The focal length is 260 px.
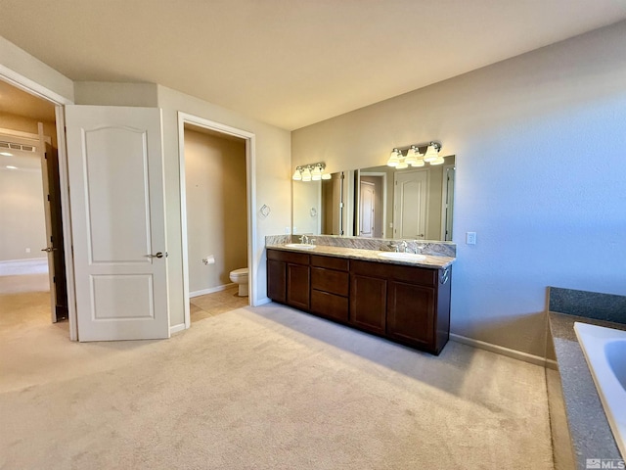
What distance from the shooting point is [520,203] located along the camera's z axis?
7.37ft

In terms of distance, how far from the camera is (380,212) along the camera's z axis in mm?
3209

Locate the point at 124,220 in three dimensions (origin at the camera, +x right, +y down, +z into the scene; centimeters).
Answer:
(-187, -14, 258)

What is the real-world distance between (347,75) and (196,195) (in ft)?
9.65

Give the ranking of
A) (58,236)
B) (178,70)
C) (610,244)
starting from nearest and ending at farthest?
(610,244), (178,70), (58,236)

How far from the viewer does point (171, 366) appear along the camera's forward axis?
221cm

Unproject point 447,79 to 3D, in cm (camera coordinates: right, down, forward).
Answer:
(133, -153, 257)

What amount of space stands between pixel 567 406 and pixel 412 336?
137 cm

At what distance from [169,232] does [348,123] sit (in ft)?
8.35

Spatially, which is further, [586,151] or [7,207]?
[7,207]

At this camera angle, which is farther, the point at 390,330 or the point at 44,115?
the point at 44,115

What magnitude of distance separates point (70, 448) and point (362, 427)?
1.63 m

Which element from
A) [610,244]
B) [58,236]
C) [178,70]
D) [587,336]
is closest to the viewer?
[587,336]

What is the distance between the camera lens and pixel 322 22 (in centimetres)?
179

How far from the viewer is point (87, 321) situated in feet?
8.55

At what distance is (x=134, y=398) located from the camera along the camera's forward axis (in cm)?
183

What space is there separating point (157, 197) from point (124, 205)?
312 millimetres

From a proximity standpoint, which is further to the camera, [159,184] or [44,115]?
[44,115]

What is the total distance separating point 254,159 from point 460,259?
281cm

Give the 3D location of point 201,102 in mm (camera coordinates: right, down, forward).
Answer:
(-1301, -1540, 3023)

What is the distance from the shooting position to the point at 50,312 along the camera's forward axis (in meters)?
3.44

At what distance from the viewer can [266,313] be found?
344 centimetres

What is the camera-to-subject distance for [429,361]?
2285 millimetres
